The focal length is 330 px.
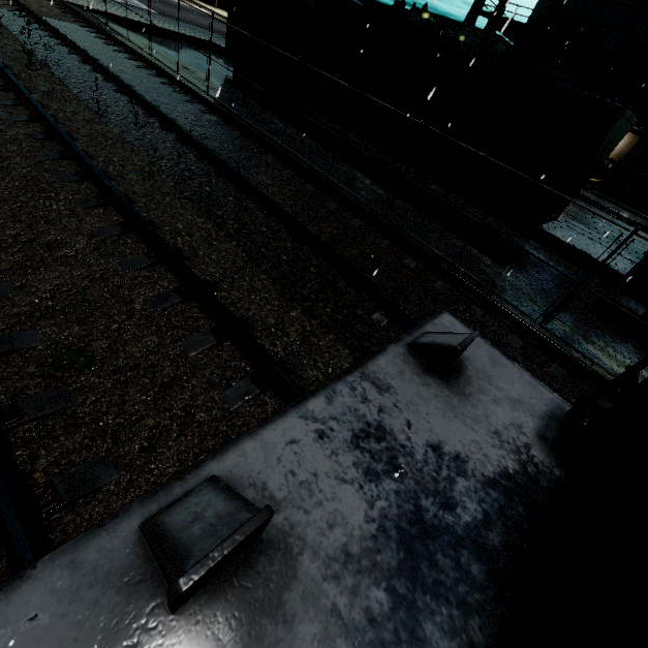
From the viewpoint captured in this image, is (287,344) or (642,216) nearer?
(287,344)

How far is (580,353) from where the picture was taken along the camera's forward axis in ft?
20.3

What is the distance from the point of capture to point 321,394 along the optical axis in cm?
171

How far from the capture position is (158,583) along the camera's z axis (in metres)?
1.01

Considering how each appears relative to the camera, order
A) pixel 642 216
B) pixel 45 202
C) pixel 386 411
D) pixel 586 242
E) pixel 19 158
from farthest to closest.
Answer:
1. pixel 642 216
2. pixel 586 242
3. pixel 19 158
4. pixel 45 202
5. pixel 386 411

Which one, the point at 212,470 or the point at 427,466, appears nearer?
the point at 212,470

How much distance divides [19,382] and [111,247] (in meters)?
2.10

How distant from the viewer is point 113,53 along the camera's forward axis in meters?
11.1

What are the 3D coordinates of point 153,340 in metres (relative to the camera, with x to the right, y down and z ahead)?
(-1.76, 0.17, 3.40)

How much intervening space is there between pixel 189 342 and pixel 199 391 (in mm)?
609

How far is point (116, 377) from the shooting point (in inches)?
118

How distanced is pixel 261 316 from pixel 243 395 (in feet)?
3.98

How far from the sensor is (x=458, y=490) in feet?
5.10

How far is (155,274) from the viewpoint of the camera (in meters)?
4.09

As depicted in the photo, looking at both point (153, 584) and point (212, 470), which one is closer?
point (153, 584)

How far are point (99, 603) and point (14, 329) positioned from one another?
3.11 meters

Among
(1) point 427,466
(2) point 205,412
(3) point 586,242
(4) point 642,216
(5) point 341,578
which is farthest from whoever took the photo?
(4) point 642,216

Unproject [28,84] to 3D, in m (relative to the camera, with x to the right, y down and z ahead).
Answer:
(-6.30, -5.11, 7.00)

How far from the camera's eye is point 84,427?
2622 mm

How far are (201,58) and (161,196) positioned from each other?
17.6 m

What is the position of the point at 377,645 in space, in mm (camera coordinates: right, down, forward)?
(172, 1029, 1067)

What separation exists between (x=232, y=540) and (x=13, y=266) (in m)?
4.20

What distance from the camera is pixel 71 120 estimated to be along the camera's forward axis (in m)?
6.46
